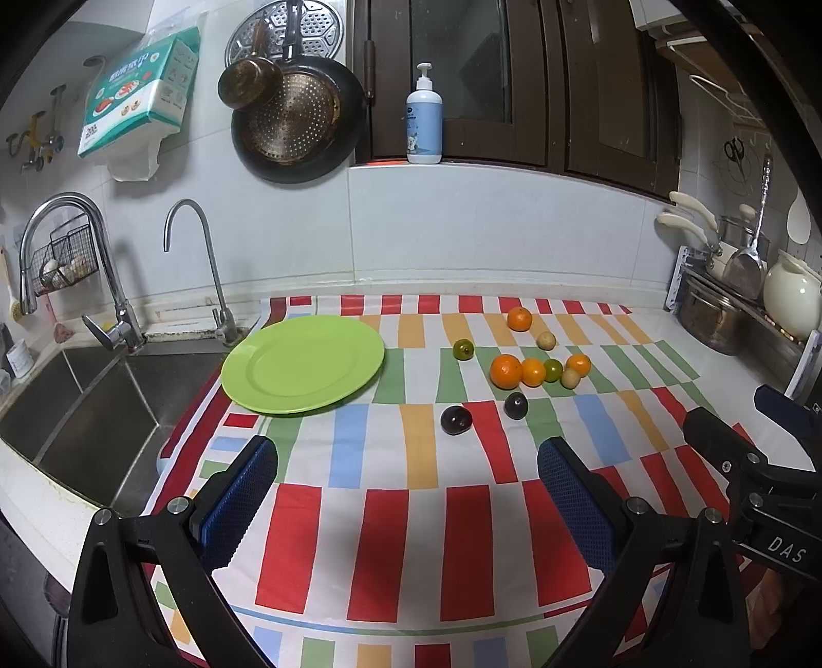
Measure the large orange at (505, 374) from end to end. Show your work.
Physical size ≈ 4.1 cm
Endpoints: (505, 354), (505, 389)
Size in the image = 389 - 354 = 35 px
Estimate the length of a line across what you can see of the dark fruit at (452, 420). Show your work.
Physical size ≈ 3.1 cm
Endpoints: (442, 426), (470, 412)
Size in the image = √((470 - 442)² + (426 - 412)²) = 31 px
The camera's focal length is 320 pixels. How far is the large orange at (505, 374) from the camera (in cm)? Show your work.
Depth = focal length · physical size / size in the image = 320 · 4.1 / 35 = 37.5 cm
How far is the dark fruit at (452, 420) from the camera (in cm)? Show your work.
Depth = focal length · physical size / size in the image = 320 · 3.1 / 31 = 32.0 cm
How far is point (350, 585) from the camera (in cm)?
17.7
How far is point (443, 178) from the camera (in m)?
0.463
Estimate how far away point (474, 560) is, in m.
0.193
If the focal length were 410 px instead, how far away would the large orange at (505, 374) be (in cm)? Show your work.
Depth = focal length · physical size / size in the image = 410 · 4.1 / 35 = 48.0 cm
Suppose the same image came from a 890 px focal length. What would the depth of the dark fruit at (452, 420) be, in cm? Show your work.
Depth = focal length · physical size / size in the image = 890 · 3.1 / 31 = 89.0 cm
